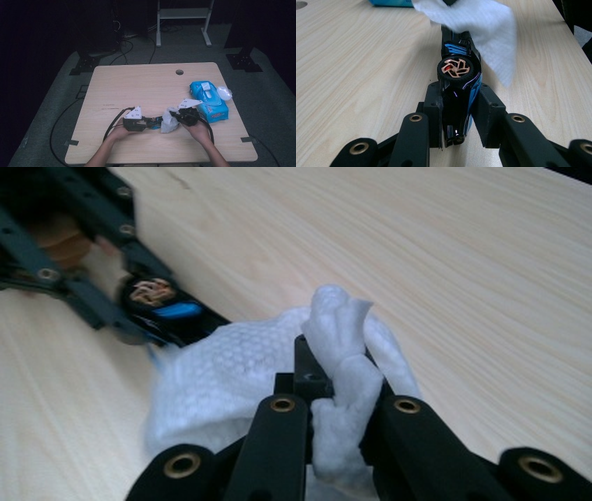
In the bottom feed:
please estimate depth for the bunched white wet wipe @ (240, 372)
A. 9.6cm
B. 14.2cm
A
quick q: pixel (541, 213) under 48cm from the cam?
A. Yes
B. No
A
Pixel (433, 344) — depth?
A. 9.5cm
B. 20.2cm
B
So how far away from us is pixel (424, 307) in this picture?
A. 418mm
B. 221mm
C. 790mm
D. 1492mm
B
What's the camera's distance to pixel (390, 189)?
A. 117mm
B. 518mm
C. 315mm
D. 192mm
C
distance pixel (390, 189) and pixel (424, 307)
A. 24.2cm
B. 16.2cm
B
